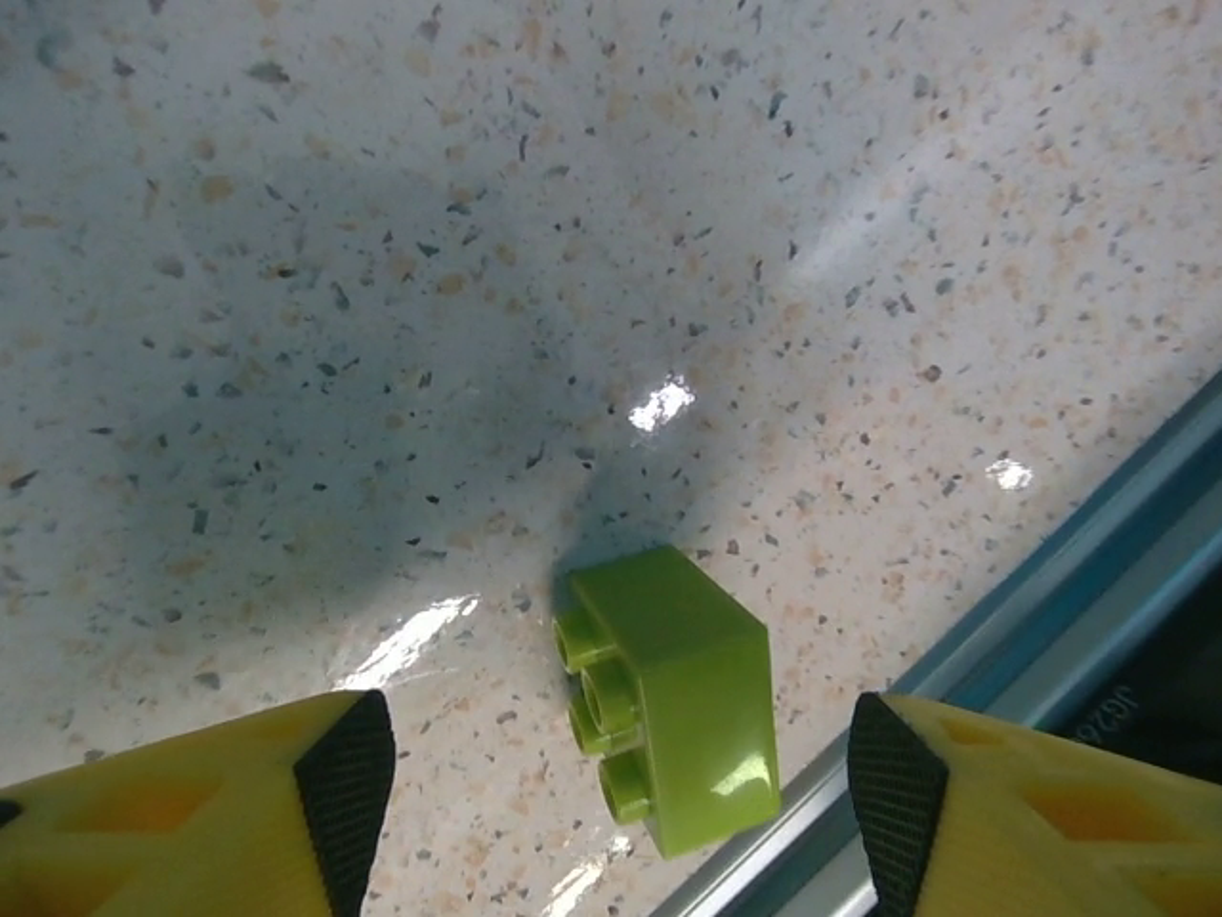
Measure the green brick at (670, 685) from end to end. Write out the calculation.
True size ~ 4.4 cm
Edge pixels: (647, 551), (698, 844)
Size in the image = sqrt((698 - 647)**2 + (844 - 551)**2) = 297 px
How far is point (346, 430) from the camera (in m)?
0.105
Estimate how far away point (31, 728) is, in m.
0.100
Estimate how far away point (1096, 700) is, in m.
0.174
